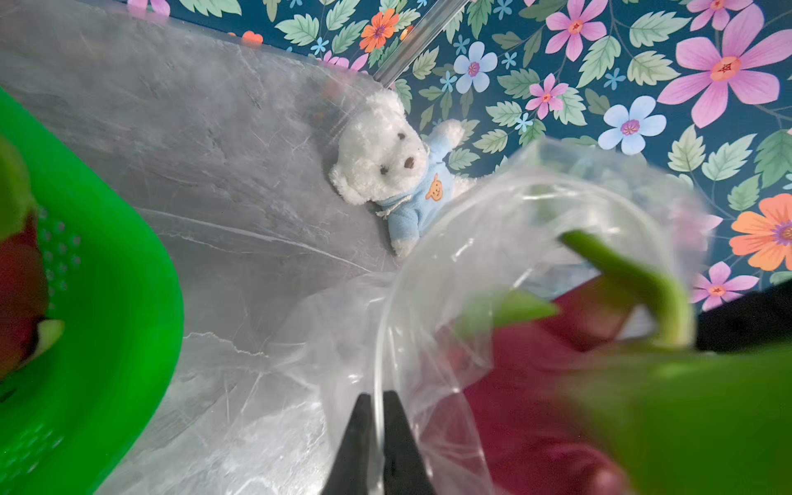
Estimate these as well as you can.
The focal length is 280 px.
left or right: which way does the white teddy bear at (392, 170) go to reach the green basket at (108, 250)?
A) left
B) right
A) left

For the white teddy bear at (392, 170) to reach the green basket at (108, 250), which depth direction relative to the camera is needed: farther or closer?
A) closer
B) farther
A) closer

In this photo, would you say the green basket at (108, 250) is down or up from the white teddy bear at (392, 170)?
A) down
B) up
A) down

